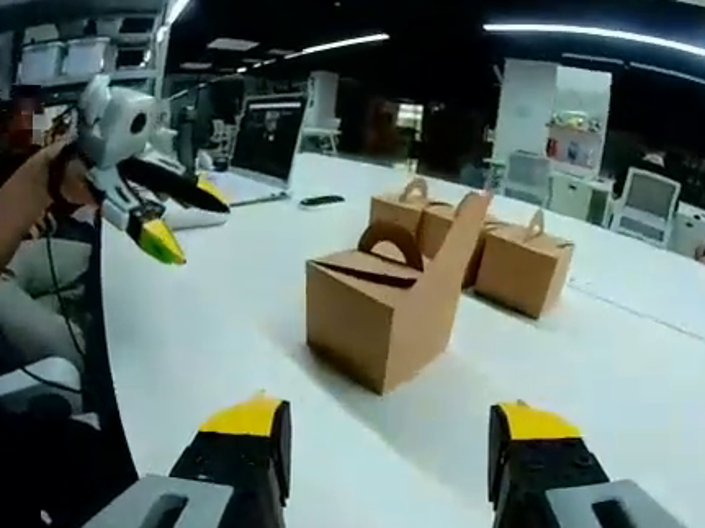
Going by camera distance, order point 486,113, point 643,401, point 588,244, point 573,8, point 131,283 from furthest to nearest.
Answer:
1. point 486,113
2. point 573,8
3. point 588,244
4. point 131,283
5. point 643,401

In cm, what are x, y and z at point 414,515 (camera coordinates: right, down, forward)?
(3.1, 14.8, 16.0)

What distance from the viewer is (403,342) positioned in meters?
0.249

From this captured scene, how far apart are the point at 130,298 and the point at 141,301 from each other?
0.80 inches

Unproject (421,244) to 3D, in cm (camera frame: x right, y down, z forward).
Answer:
(9.9, -2.8, 48.9)

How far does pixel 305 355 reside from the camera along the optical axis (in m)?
0.301

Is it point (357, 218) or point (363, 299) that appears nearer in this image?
point (363, 299)

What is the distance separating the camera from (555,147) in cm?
331.9

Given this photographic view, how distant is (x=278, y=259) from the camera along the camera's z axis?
49.3 cm

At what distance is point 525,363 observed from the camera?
0.966 feet

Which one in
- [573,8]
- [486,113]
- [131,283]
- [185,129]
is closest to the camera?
[131,283]

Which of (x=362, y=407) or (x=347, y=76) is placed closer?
(x=362, y=407)

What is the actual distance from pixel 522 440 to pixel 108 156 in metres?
0.364

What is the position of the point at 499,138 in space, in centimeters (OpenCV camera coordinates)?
(233.9, -202.2, 491.1)

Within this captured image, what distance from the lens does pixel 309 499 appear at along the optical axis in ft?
0.556

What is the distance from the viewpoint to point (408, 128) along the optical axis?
5038mm

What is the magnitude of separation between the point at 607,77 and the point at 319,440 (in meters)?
4.473

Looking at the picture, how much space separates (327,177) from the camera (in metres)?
1.169

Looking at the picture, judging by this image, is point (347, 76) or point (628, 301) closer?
point (628, 301)

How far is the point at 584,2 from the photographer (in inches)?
74.08

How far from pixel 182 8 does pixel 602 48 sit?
569.4 cm

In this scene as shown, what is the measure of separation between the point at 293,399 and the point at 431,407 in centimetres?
10.5

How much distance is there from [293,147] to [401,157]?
473.7 cm
